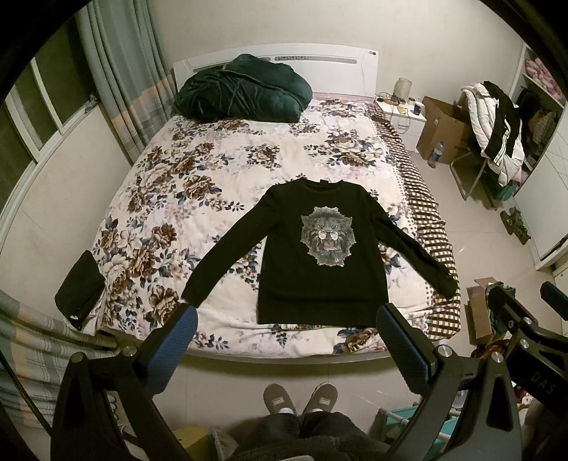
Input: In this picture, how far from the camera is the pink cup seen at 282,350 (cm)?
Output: The camera can't see the pink cup from here.
Input: Give the pixel coordinates of a dark green quilt.
Output: 241,90
Input: Is the bed seen at 199,177 less than 200 cm away from where the picture was taken? Reply YES or NO.
Output: YES
Input: How far away from the viewer does the white headboard seen at 284,59 sit (cm)?
Output: 135.0 cm
Input: Checking: how far is the surface at 439,160 from my camera right now (cm)?
Output: 173.5 cm
Input: Point to a black sweatshirt.
Output: 312,248
